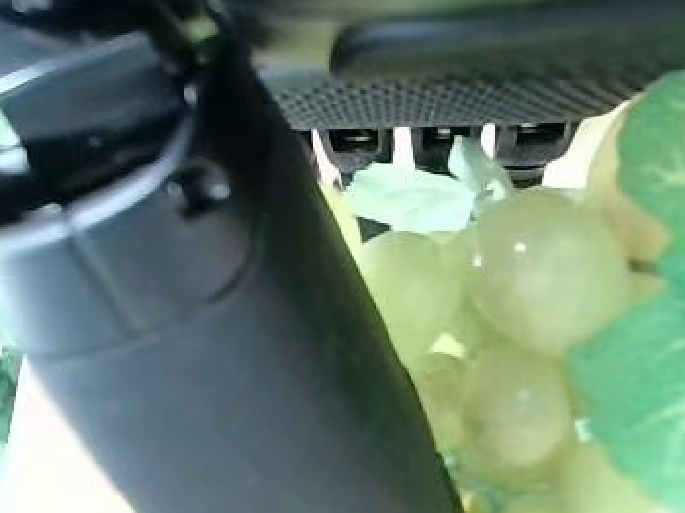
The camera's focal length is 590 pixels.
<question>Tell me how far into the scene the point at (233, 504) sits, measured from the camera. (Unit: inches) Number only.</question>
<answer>2.5</answer>
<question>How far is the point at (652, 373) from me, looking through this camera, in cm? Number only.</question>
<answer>7.3</answer>
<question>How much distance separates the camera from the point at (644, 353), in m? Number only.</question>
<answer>0.075</answer>
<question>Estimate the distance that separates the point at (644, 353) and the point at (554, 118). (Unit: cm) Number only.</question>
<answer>3.7</answer>
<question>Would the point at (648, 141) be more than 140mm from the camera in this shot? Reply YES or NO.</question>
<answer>NO.</answer>
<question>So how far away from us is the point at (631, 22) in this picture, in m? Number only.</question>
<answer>0.055</answer>
